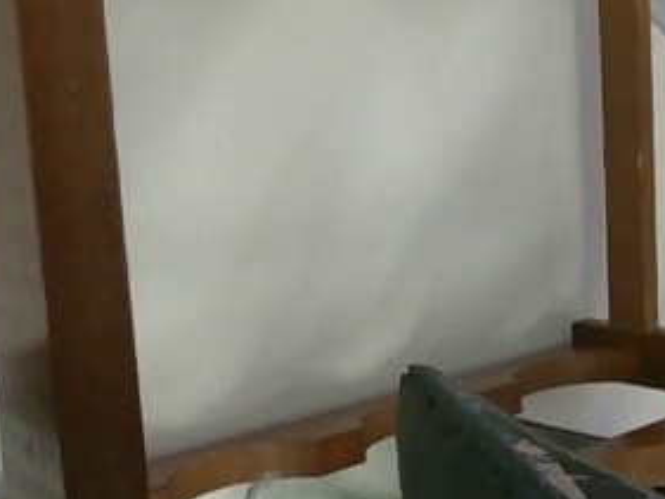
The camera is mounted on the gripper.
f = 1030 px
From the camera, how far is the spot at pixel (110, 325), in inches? The camera is 4.8 inches from the spot at pixel (110, 325).
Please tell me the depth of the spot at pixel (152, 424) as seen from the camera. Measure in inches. That's 16.3 inches.
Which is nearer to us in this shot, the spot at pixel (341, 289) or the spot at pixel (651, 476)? Pretty sure it's the spot at pixel (651, 476).
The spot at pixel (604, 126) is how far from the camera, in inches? The camera is 21.9 inches from the spot at pixel (604, 126).
